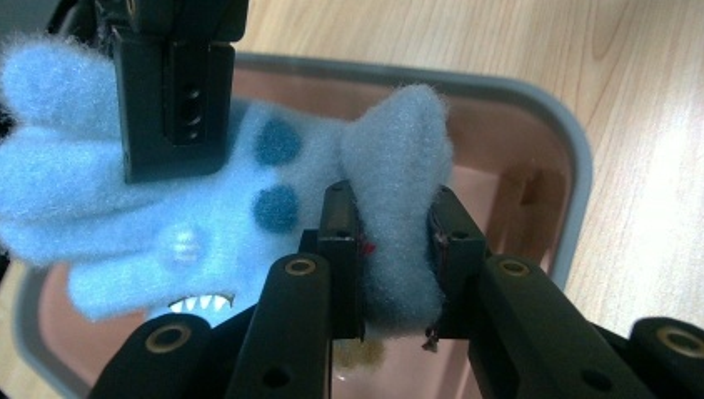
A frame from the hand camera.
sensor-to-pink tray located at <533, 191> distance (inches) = 7.5
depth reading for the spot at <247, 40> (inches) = 12.7
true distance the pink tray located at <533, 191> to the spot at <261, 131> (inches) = 5.9
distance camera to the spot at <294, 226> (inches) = 3.8
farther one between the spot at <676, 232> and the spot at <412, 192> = spot at <676, 232>
